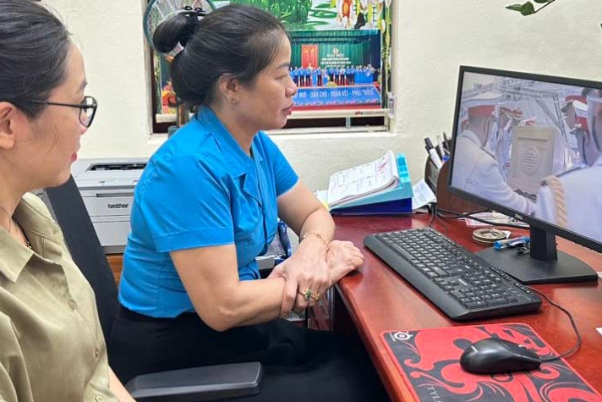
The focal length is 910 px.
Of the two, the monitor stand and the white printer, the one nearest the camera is the monitor stand.
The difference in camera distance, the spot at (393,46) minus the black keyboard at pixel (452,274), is 2.5 feet.
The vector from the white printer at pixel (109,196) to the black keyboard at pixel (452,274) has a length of 2.7 feet.
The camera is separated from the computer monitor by 5.2 feet.
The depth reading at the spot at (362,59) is 7.6 feet.
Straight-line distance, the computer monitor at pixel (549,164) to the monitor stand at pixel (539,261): 0.6 feet.
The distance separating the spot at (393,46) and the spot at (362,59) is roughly 0.3 feet.
